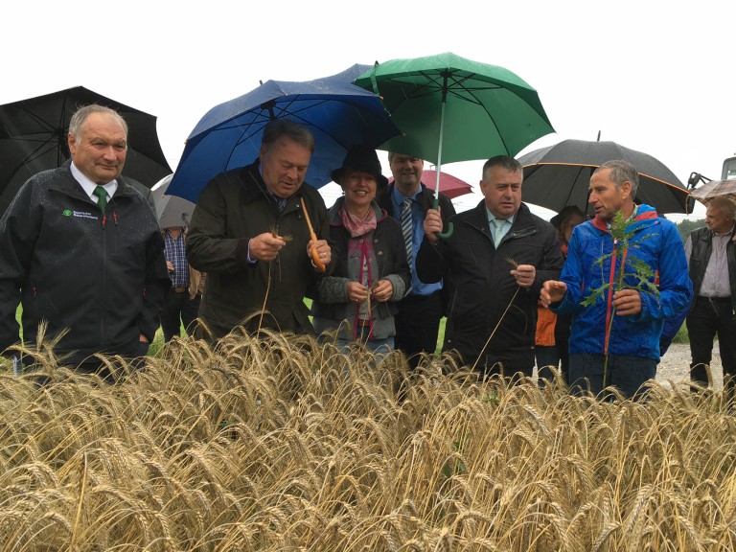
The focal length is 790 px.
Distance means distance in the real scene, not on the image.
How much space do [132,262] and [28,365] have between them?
754 millimetres

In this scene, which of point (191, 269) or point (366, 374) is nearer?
point (366, 374)

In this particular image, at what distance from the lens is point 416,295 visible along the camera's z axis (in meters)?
5.11

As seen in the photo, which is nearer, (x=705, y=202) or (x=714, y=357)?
(x=705, y=202)

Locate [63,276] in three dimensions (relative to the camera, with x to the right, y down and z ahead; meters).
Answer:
(-1.50, 0.00, 3.88)

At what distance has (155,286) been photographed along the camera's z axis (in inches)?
170

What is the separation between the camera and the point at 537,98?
5070 mm

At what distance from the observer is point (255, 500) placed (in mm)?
2902

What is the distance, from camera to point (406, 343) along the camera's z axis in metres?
5.24

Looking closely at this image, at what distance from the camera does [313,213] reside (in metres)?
4.64

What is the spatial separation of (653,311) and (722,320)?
2.94 meters

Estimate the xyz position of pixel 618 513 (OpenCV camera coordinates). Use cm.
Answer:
(91, 86, 286)

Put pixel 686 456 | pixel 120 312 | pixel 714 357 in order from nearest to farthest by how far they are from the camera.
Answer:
pixel 686 456
pixel 120 312
pixel 714 357

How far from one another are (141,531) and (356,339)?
2330 millimetres

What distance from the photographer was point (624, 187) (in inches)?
173

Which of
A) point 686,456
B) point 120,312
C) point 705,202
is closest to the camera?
point 686,456

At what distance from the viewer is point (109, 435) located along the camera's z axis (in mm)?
3332

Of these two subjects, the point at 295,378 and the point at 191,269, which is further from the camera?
the point at 191,269

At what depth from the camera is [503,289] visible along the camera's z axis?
468 cm

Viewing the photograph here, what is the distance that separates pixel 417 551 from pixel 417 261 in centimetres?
271

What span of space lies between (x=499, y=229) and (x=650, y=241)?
0.88 meters

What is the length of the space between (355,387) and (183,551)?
1.47 meters

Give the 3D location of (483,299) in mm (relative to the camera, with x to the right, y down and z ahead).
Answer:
(691, 141, 4711)
